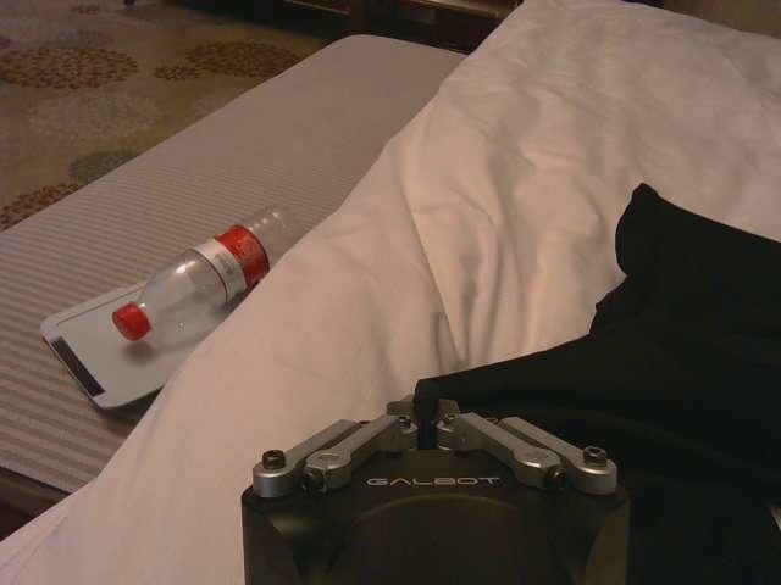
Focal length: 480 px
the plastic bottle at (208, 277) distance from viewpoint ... 465mm
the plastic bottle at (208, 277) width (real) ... 63mm
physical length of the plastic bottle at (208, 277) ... 200mm
